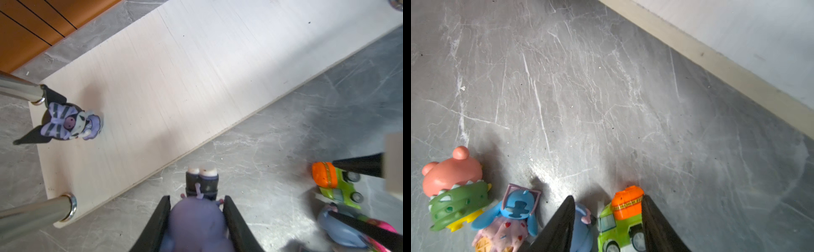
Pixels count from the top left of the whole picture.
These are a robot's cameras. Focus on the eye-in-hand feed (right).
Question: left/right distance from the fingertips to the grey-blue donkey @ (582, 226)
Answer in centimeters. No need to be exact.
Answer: 2 to the left

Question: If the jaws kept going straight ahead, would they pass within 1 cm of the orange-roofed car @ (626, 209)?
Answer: No.

